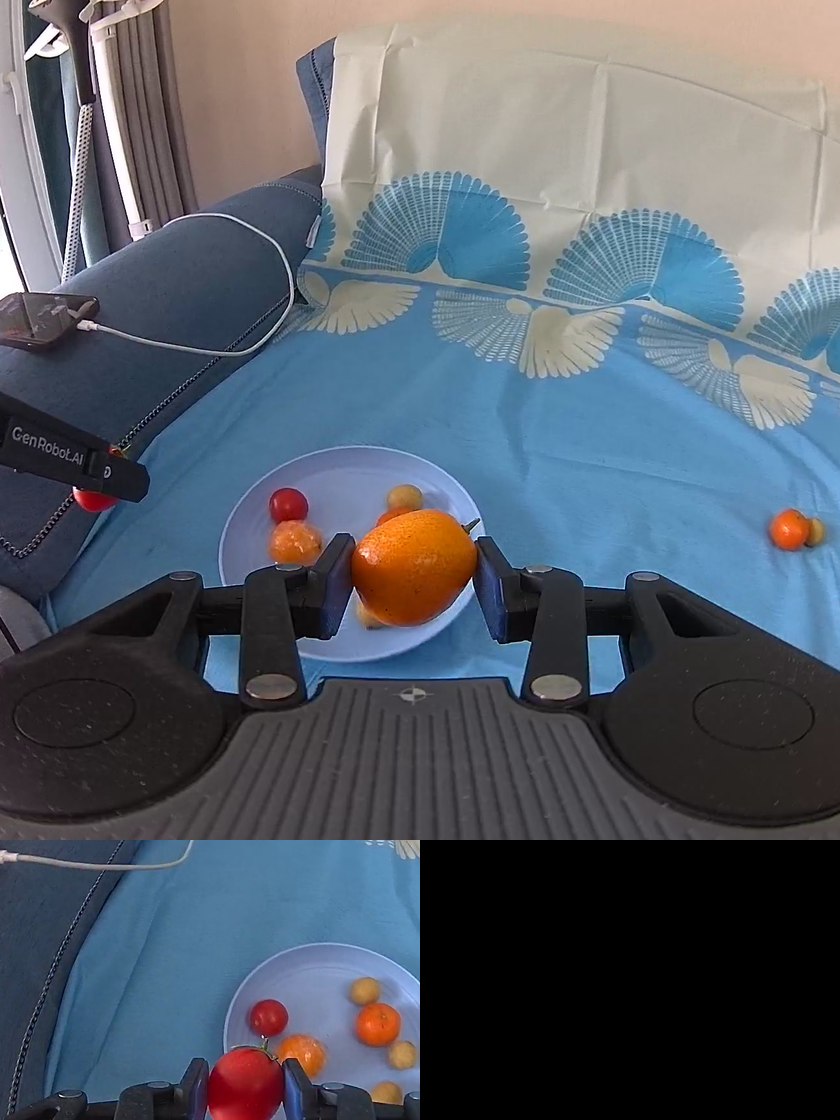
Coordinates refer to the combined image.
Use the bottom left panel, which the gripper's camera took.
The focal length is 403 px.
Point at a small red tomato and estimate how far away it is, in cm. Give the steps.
Location: (268, 1016)
Edge pixels: (255, 1034), (280, 1003)
Size in the image = sqrt((280 - 255)^2 + (1034 - 1003)^2) = 40 px
Physical size: about 3.1 cm
Distance from the camera = focal length * physical size / size in the image = 403 * 3.1 / 40 = 31.2 cm
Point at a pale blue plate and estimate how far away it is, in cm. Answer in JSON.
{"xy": [302, 963], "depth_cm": 35.7}
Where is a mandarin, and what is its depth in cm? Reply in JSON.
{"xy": [378, 1023], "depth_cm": 31.5}
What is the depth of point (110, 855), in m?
0.391
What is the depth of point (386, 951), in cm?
39.5
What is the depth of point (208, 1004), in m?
0.345
